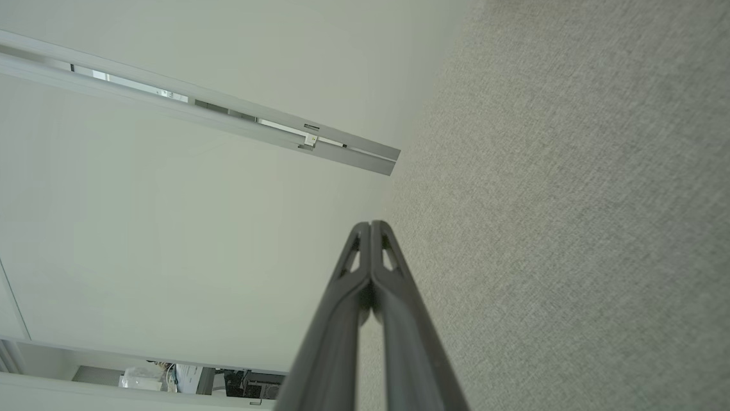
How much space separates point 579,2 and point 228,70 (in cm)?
64.2

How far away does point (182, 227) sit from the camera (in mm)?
860

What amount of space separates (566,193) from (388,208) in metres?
0.268

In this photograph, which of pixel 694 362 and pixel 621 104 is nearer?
pixel 694 362

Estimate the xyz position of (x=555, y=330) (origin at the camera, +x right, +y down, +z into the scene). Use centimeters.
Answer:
(9.8, 6.4, 16.2)

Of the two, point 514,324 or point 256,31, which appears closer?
point 514,324

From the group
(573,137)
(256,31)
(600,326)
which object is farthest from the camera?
(256,31)

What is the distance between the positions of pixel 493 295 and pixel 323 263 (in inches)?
31.73

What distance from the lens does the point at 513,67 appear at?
0.791ft

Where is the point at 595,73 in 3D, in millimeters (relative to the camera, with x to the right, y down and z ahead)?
(127, -72, 171)

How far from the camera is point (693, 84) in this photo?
0.415ft

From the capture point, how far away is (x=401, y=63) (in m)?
0.675

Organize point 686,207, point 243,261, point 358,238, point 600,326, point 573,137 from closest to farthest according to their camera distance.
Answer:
point 358,238 → point 686,207 → point 600,326 → point 573,137 → point 243,261

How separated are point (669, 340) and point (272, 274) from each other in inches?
38.26

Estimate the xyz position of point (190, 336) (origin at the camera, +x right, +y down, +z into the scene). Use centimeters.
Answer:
(-63.0, 47.3, 111.9)

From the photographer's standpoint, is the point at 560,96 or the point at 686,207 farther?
the point at 560,96

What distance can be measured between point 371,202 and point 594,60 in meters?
0.701

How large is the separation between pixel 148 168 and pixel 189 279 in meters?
0.386

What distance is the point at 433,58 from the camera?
2.207 ft

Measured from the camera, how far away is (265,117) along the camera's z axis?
717mm

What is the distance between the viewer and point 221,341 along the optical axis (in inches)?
45.20

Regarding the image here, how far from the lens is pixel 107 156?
2.394ft

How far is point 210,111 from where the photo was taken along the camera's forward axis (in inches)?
27.41
